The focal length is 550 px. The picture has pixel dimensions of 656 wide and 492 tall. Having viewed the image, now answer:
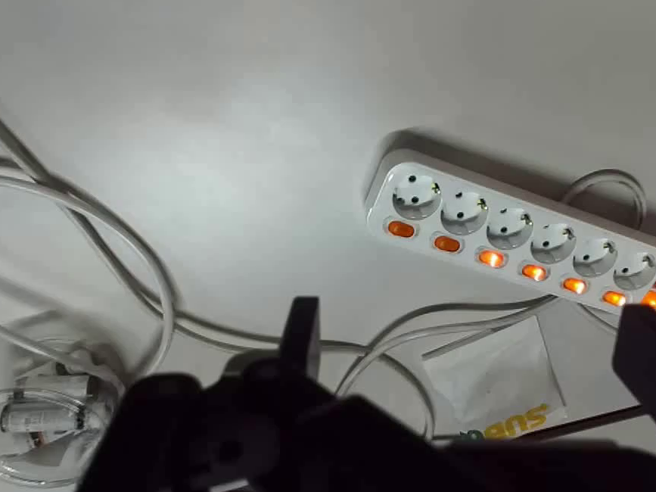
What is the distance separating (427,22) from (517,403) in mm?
414

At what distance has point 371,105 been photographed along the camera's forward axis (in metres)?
0.44

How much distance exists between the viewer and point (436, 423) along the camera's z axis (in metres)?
0.62

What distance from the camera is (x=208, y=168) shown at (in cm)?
46.2

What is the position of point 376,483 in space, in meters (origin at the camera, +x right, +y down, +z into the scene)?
(0.007, 0.034, 0.079)

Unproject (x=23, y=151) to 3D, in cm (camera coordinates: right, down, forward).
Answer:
(-23.4, -7.3, 44.9)

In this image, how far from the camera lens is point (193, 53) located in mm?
419

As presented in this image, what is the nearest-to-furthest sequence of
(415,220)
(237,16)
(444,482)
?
1. (444,482)
2. (237,16)
3. (415,220)

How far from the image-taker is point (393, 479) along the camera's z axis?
7.8cm

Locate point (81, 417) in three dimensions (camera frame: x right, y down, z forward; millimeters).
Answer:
(-214, 150, 497)

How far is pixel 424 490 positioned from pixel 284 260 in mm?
439

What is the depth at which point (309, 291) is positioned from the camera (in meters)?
0.53

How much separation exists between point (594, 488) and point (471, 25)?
39.9cm

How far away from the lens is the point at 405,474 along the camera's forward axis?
7.8cm

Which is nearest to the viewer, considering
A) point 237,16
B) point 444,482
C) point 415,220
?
point 444,482

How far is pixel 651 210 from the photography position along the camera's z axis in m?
0.50

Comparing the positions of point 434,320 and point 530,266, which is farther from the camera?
point 434,320

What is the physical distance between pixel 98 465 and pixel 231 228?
40.6 centimetres

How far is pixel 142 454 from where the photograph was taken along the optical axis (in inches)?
3.57

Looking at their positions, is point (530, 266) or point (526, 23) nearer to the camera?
point (526, 23)

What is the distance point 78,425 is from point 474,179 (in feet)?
1.32

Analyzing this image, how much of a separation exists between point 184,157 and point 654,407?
0.40m

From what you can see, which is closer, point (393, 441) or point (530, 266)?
point (393, 441)
